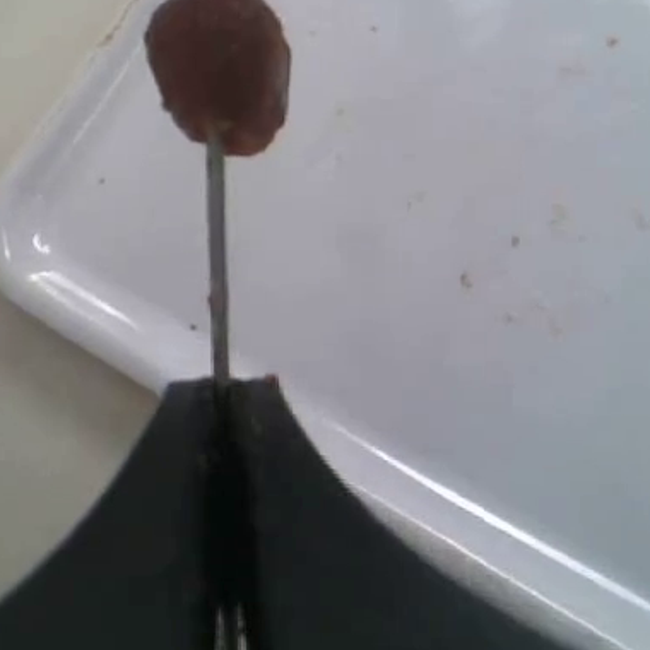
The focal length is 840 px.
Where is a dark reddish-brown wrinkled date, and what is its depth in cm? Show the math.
Pixel: (216, 43)
Opposite edges: (162, 91), (290, 48)
Span in the image = √((290 − 162)² + (91 − 48)²) = 135 px
Real span ≈ 1.8 cm
Depth = focal length × real span / span in the image = 840 × 1.8 / 135 = 11.2 cm
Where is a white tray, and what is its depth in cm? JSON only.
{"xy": [524, 23], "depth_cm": 24.9}
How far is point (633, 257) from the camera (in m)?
0.211
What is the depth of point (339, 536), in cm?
7.6
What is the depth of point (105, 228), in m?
0.255
